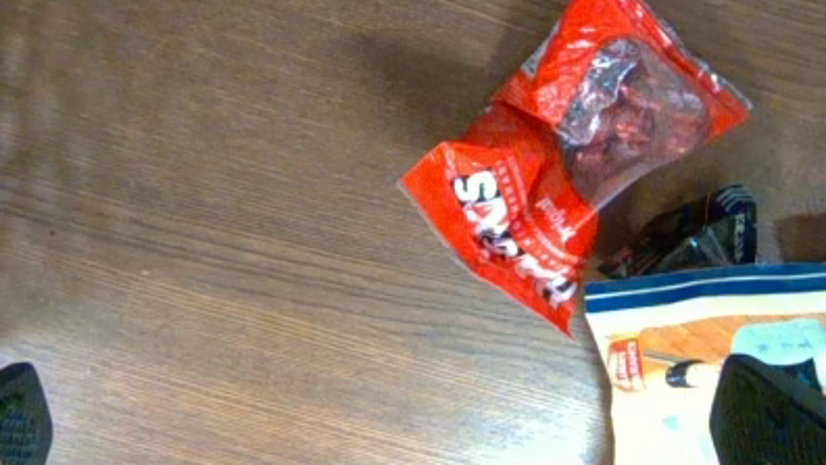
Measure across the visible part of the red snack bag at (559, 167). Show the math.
Physical size ≈ 14.0 cm
Edge pixels: (472, 269), (674, 36)
Size in pixels = √((674 − 472)² + (269 − 36)²) = 308 px
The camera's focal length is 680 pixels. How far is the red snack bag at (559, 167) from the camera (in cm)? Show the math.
Depth = focal length × physical size / size in pixels = 680 × 14.0 / 308 = 30.9 cm
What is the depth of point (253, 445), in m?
0.366
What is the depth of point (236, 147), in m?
0.342
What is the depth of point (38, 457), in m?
0.094
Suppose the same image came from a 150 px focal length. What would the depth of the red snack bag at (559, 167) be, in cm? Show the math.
Depth = focal length × physical size / size in pixels = 150 × 14.0 / 308 = 6.8 cm
